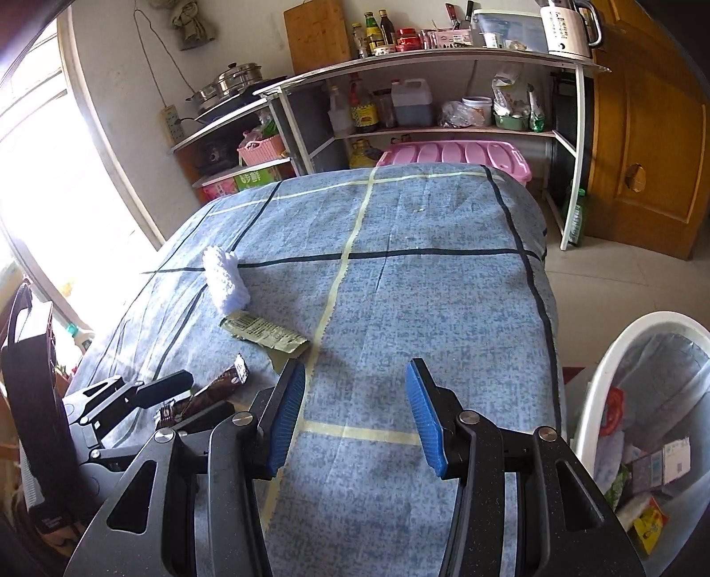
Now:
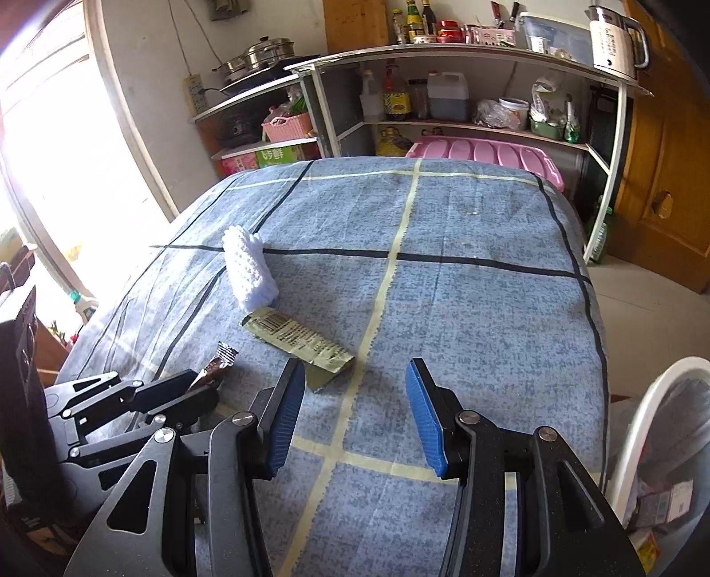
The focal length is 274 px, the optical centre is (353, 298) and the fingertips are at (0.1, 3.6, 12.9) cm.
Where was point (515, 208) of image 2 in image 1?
[460, 200]
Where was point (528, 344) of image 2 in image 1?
[465, 316]
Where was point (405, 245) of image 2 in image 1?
[356, 246]
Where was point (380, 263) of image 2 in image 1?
[334, 264]
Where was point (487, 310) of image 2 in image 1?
[424, 291]
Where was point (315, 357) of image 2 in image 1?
[276, 343]
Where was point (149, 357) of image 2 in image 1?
[146, 366]
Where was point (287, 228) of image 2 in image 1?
[258, 244]
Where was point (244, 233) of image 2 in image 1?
[220, 252]
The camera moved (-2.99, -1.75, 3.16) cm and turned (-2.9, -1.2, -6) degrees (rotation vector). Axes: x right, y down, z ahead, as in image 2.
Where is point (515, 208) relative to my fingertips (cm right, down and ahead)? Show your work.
Match in image 1: (460, 200)
Lens distortion: too large to triangulate
Depth by eye ≈ 23.6 cm
Right of the camera ≈ 16.8 cm
Down from the camera ≈ -9.3 cm
Offset = (right, down, depth) − fingertips = (16.8, -9.3, 23.6) − (0.1, 3.6, 12.9) = (16.7, -12.9, 10.7) cm
Is that point where the fingertips would close? no
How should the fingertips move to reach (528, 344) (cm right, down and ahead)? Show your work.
Match in image 1: (465, 316)
Lens distortion: too large to triangulate
Depth by eye ≈ 14.3 cm
Right of the camera ≈ 10.9 cm
Down from the camera ≈ 2.9 cm
Offset = (right, down, depth) − fingertips = (10.9, 2.9, 14.3) − (0.1, 3.6, 12.9) = (10.8, -0.7, 1.4) cm
Is that point where the fingertips would close? no
